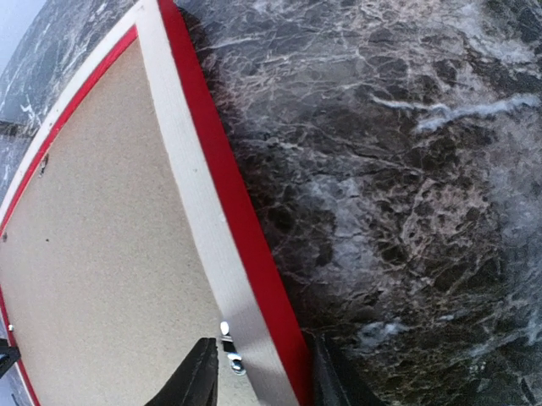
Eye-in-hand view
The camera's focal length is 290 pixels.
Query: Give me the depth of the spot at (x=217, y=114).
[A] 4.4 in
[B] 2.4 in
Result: A
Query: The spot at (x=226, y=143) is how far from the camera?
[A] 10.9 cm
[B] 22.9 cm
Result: A
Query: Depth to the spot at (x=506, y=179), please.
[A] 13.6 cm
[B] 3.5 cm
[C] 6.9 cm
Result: C
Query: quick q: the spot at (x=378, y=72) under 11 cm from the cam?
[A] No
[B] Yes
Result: B
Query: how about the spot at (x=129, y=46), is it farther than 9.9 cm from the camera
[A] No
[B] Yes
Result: B
